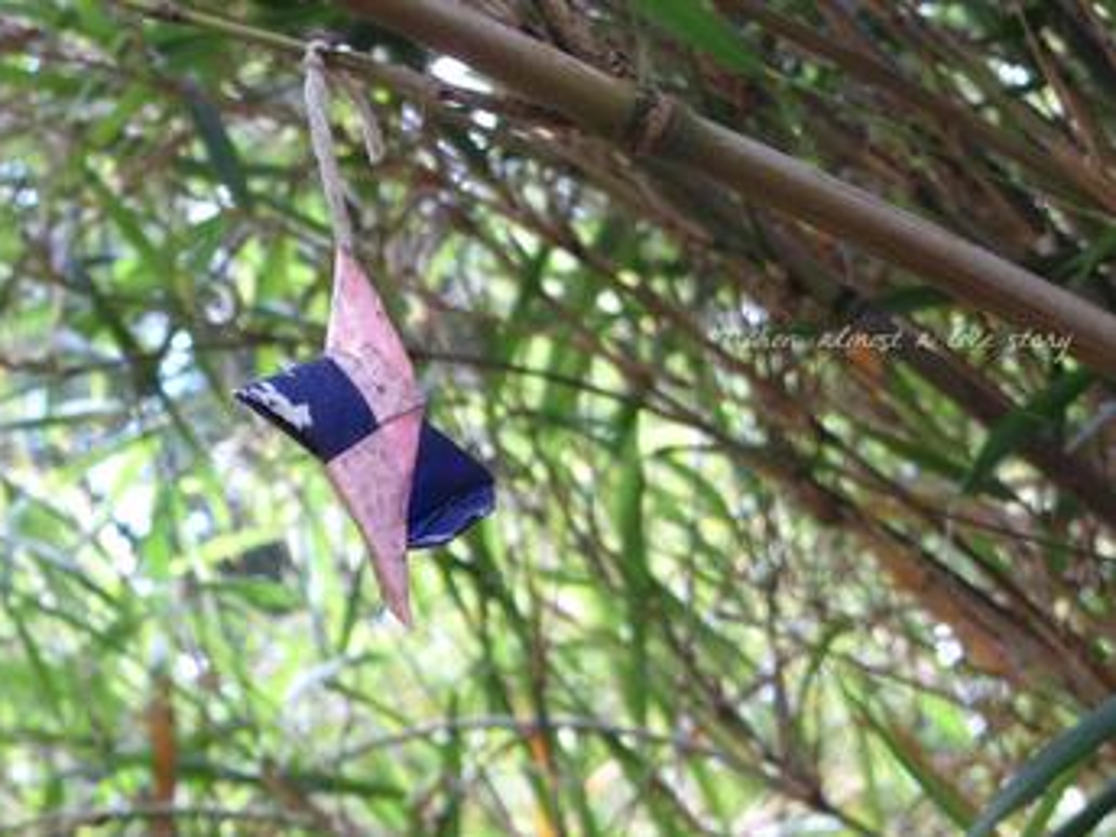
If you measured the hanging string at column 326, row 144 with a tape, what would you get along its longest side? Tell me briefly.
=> Estimated 0.058 m.
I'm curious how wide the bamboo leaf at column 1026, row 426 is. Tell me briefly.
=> Just about 0.012 m.
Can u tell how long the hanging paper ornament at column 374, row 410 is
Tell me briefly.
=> I'd say 0.146 m.
